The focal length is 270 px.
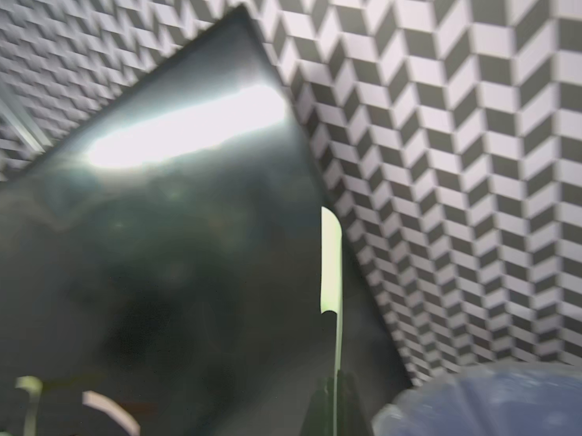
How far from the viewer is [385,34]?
23.5cm

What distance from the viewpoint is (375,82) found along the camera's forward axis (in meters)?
0.258

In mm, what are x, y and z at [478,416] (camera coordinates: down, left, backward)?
(140, -141, -181)

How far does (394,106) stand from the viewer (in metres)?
0.260

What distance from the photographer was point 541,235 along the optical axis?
0.825ft

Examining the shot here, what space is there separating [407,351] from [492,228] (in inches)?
10.52

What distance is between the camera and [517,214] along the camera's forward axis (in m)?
0.254

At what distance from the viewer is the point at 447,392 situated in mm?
186

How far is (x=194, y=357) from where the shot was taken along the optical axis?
0.256 metres

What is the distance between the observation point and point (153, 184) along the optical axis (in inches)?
8.43

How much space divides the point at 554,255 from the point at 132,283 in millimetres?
419

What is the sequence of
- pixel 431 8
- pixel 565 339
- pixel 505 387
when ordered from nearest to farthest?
pixel 505 387, pixel 431 8, pixel 565 339

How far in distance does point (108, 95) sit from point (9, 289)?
29.6 centimetres

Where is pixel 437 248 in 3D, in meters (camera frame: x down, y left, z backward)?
(0.035, -0.185, -0.315)

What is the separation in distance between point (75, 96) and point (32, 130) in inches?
7.69

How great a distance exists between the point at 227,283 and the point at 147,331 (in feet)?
0.335

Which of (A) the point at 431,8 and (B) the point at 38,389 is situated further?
(B) the point at 38,389

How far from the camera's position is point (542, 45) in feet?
0.622

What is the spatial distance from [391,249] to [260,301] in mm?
206

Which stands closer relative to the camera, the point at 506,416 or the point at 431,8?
the point at 506,416

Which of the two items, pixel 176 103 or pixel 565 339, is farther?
pixel 565 339

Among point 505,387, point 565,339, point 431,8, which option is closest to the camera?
point 505,387

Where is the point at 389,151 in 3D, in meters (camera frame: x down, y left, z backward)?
(-0.067, -0.110, -0.285)
